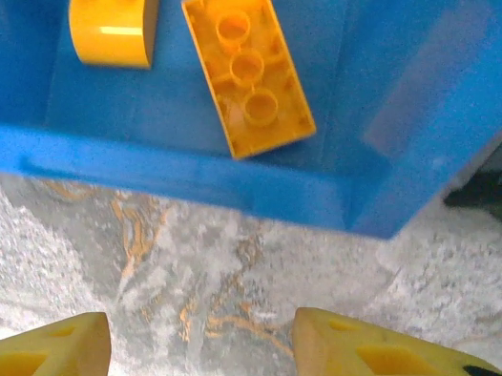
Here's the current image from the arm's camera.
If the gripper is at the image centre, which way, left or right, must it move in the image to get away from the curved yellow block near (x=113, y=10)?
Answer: right
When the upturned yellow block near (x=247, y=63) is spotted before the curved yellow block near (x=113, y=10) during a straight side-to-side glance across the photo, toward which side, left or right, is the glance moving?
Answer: left
